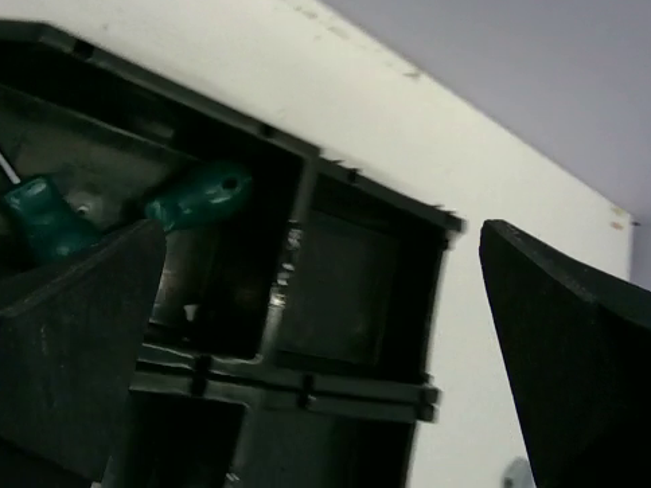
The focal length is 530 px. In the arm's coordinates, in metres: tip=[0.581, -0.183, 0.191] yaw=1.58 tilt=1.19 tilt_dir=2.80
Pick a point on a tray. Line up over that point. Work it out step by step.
Tray: at (371, 206)
Spot straight below the gripper: (122, 246)
Error right in the image ≈ 0.131 m
Error up in the image ≈ 0.025 m
Image right, in the arm's axes = (cos(yaw), sin(yaw)) = (cos(1.58), sin(1.58)) = (-0.009, 1.000)
Image up, in the arm's axes = (-sin(yaw), cos(yaw)) = (-1.000, -0.009)
Move = error right * image right + error up * image up = 0.131 * (-0.009, 1.000) + 0.025 * (-1.000, -0.009) = (-0.026, 0.131) m
Target = tip + move = (0.581, -0.183) + (-0.026, 0.131) = (0.555, -0.052) m
Length of the move = sqrt((-0.026)^2 + 0.131^2) = 0.134 m
Lined up before moving (within 0.02 m)? 0.134 >= 0.02, so no
